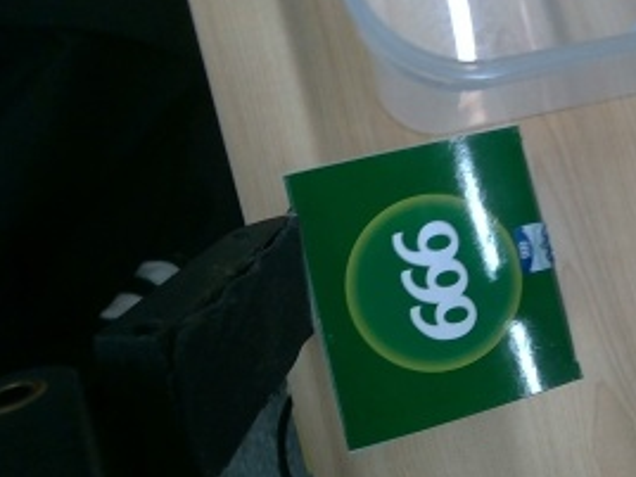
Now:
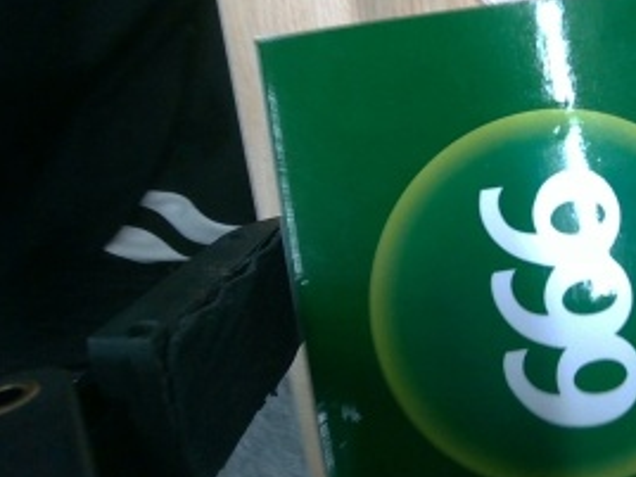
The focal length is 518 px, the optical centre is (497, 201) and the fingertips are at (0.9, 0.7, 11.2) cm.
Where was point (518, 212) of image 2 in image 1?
[410, 242]
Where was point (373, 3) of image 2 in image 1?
[323, 123]
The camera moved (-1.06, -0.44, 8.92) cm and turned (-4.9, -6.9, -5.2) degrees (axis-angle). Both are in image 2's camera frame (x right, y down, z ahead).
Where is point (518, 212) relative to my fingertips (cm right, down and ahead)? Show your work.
Match in image 1: (410, 242)
Lens distortion: small
With the camera's turn undone = (410, 242) rotated by (4.9, 6.9, 5.2) degrees = (472, 192)
Parallax in x = 472 - 518 = -46 px
Pixels from centre = 472 - 497 = -25 px
Depth = (focal length * move right - pixels from centre * move ahead) / parallax = (518 * (-1.06) - (-25) * 8.92) / (-46) = (-549.08 - (-223)) / (-46) = -326.08 / (-46) = 7.1 cm
Right of the camera = (x - centre x) * depth / focal length = (518 - 497) * 7.1 / 518 = 0.3 cm
Down from the camera = (y - centre y) * depth / focal length = (212 - 201) * 7.1 / 518 = 0.2 cm
From the fingertips = (right, down, depth) - fingertips = (0.3, 0.2, 7.1) - (0.9, 0.7, 11.2) = (-0.6, -0.5, -4.1) cm
If I closed now, would that point be between the fingertips? maybe
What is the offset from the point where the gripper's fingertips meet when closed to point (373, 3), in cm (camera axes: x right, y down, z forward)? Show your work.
Match in image 1: (323, 123)
Lens distortion: small
With the camera's turn undone = (323, 123) rotated by (4.9, 6.9, 5.2) degrees = (397, 68)
Parallax in y = 68 - 3 = 65 px
Pixels from centre = 68 - 201 = -133 px
Depth = (focal length * move down - pixels from centre * move ahead) / parallax = (518 * (-0.44) - (-133) * 8.92) / 65 = (-227.92 - (-1186.36)) / 65 = 958.44 / 65 = 14.7 cm
Right of the camera = (x - centre x) * depth / focal length = (373 - 497) * 14.7 / 518 = -3.5 cm
Down from the camera = (y - centre y) * depth / focal length = (3 - 201) * 14.7 / 518 = -5.6 cm
From the fingertips = (right, down, depth) - fingertips = (-3.5, -5.6, 14.7) - (0.9, 0.7, 11.2) = (-4.4, -6.3, 3.5) cm
If I closed now, would that point be between the fingertips? no
